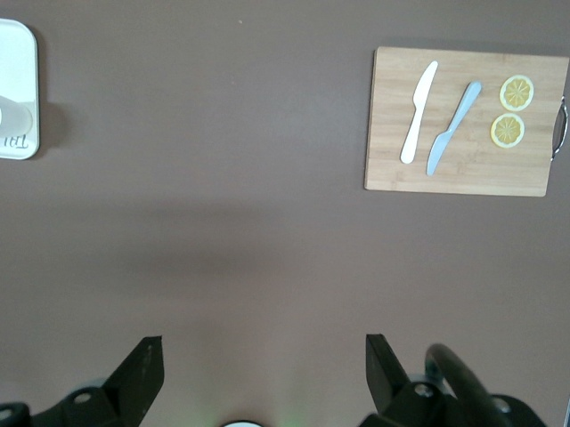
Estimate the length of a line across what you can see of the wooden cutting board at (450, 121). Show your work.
Physical size ≈ 32.7 cm
Endpoints: (370, 117), (553, 128)
Apparent size = √((553 - 370)² + (128 - 117)²) = 183 px
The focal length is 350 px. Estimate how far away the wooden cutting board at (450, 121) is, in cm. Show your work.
Distance = focal length × physical size / apparent size = 350 × 32.7 / 183 = 62.5 cm
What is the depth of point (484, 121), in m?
0.593
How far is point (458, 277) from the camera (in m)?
0.652
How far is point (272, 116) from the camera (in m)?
0.595
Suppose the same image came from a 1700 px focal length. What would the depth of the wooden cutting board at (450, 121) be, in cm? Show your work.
Distance = focal length × physical size / apparent size = 1700 × 32.7 / 183 = 303.8 cm
